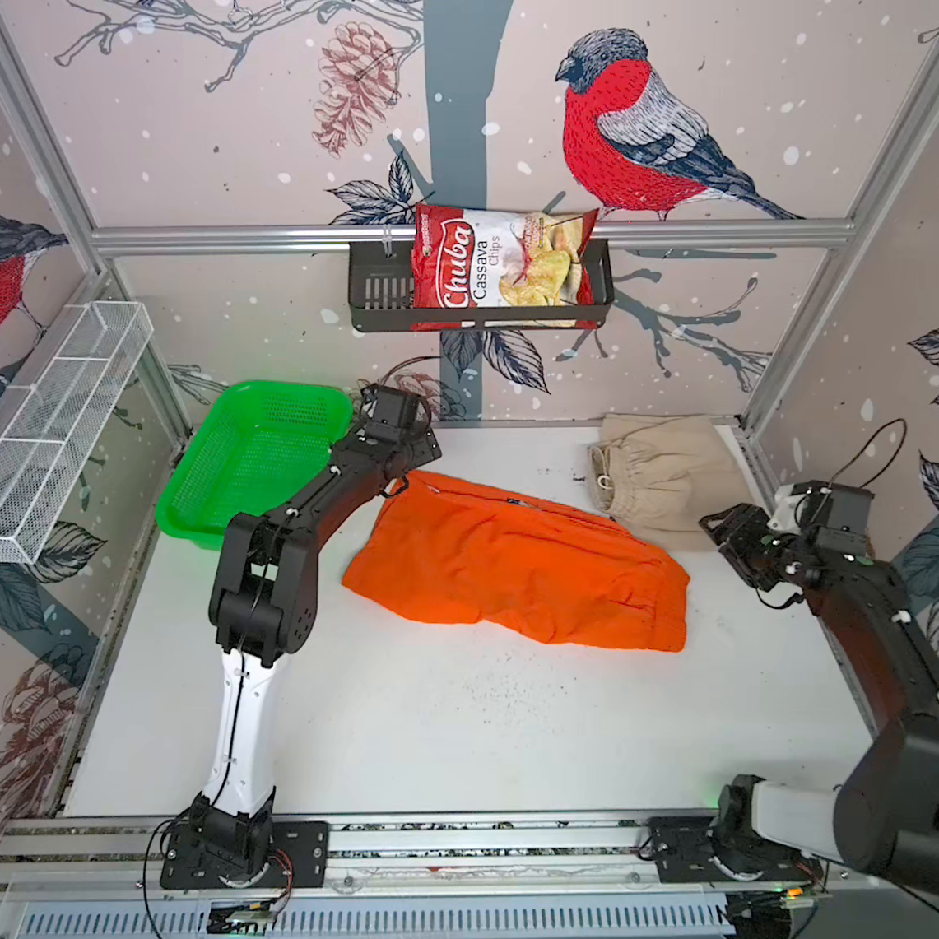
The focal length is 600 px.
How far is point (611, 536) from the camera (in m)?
1.014
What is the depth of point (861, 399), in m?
0.942
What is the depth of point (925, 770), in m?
0.413
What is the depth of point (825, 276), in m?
0.997
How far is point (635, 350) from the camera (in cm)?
115.8
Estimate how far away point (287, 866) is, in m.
0.734
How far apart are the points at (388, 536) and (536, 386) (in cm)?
44.3
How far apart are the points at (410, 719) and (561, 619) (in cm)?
27.3
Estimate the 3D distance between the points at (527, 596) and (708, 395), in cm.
59.7
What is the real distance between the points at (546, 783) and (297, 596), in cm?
46.6
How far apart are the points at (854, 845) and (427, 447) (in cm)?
67.1
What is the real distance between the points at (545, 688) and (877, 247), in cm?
85.0
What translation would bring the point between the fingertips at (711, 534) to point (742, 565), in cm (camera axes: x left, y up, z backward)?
0.3, -3.1, 9.5
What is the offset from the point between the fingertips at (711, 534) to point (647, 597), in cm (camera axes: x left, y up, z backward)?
6.7, -10.6, -7.4
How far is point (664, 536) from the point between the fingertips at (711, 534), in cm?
16.5
